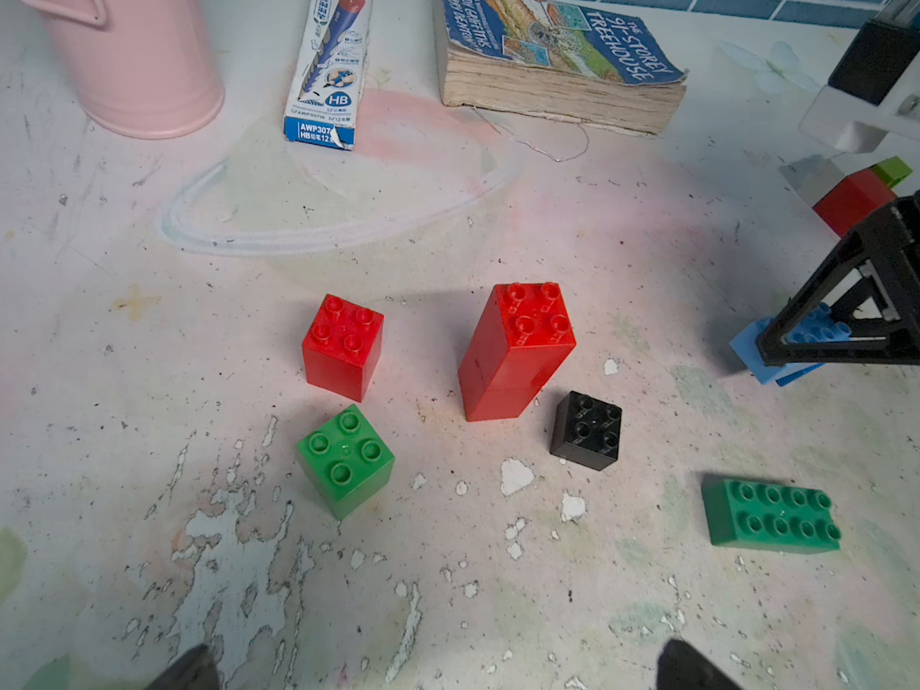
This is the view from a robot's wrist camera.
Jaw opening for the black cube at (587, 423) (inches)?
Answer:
1.4 in.
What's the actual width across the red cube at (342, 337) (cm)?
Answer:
3.6 cm.
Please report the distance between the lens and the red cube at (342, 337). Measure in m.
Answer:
0.223 m.
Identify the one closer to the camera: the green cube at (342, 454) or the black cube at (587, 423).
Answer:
The green cube.
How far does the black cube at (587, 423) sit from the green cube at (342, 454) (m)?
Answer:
0.131 m.
